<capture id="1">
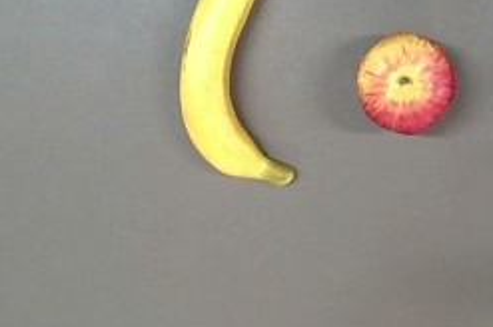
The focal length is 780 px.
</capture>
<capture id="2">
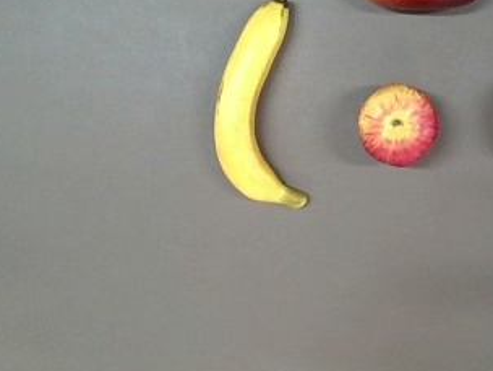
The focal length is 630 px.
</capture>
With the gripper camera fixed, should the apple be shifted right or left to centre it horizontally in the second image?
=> left
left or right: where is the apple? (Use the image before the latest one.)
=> right
